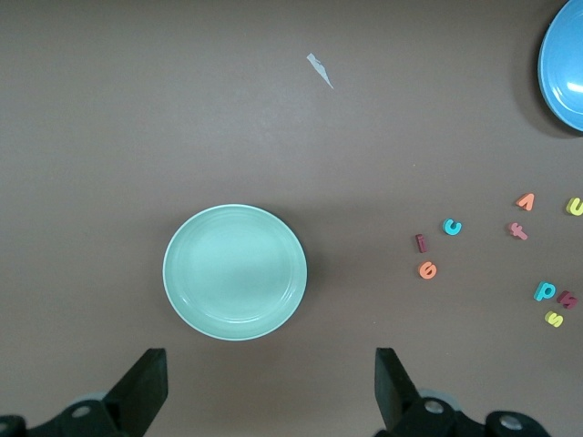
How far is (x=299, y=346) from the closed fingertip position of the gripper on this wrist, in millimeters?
397

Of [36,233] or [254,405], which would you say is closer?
[36,233]

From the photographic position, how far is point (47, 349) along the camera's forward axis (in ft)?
1.678

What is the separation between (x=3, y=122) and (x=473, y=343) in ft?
2.453

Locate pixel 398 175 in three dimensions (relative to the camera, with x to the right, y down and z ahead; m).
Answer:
(0.149, -0.068, 0.506)

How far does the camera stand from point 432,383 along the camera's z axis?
1.863 feet

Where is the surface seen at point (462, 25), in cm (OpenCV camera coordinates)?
(22.9, -26.9, 47.6)

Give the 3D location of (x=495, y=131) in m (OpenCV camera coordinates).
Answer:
(0.290, -0.131, 0.506)

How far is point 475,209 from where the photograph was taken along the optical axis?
52.4 centimetres

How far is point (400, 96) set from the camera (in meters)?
0.487

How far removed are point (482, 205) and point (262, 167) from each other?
0.329 metres

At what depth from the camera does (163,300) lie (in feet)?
1.680

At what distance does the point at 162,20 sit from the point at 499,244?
57.1 centimetres

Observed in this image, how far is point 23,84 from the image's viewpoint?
0.450m

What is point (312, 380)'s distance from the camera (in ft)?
1.809

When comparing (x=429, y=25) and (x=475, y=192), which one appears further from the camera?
(x=475, y=192)

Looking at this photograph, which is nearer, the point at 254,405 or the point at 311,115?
the point at 311,115

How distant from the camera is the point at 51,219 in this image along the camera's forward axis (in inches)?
18.94

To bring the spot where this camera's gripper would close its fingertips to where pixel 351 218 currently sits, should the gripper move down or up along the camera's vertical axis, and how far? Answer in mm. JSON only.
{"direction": "up", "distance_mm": 69}

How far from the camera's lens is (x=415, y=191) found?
0.512m

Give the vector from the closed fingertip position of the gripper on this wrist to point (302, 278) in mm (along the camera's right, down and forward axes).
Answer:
(22, 16, 333)

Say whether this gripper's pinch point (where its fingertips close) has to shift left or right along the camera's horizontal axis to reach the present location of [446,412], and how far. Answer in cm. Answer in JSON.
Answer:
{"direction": "right", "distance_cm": 5.4}

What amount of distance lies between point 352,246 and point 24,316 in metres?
0.484

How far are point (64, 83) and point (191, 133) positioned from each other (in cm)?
17.2

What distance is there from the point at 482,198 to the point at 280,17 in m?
0.383
